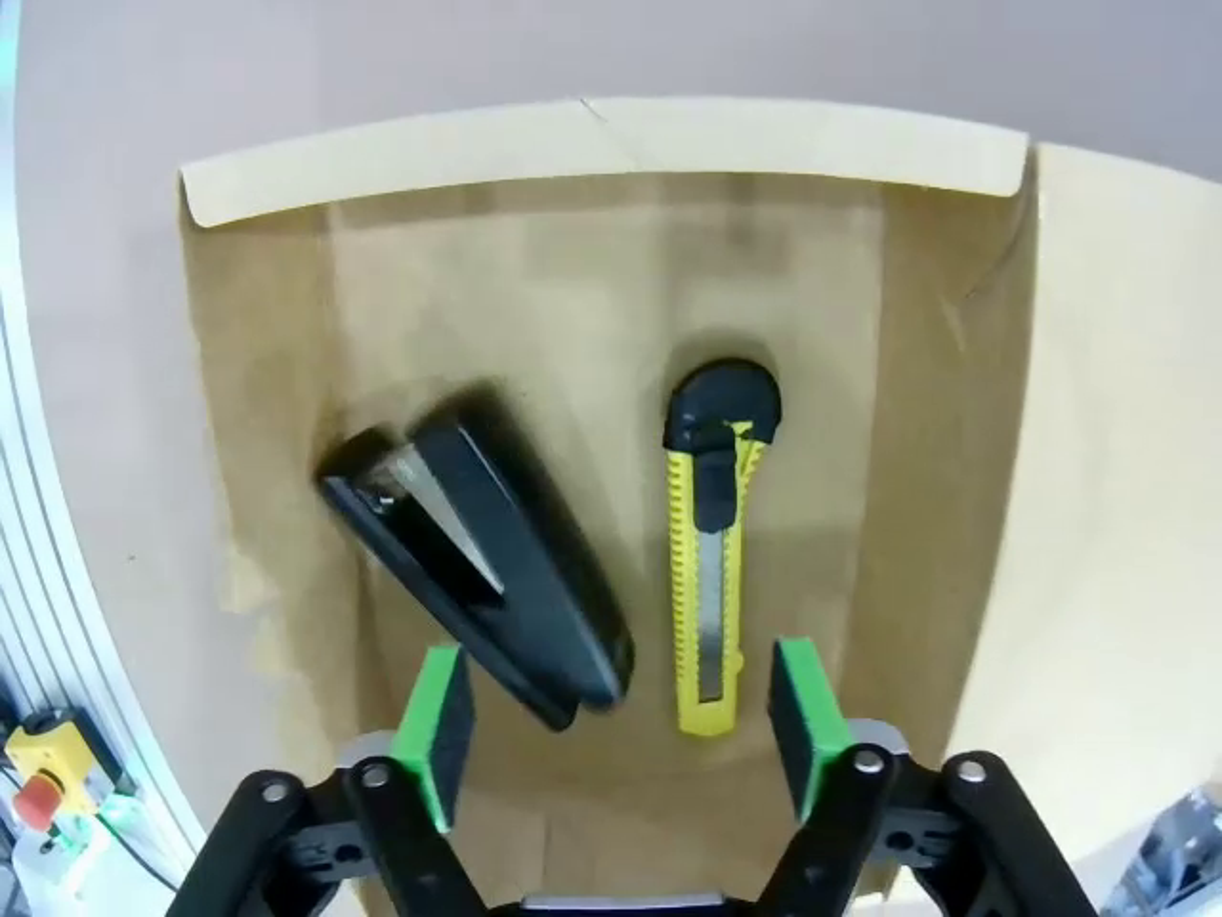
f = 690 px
Q1. How much distance separates the camera from the black stapler? A rough figure will do.
A1. 20 cm

Q2. Tell me how wide the black stapler is. A rough figure will do.
A2. 5 cm

Q3. Quick one: depth of the yellow utility knife? A rough figure will do.
A3. 21 cm

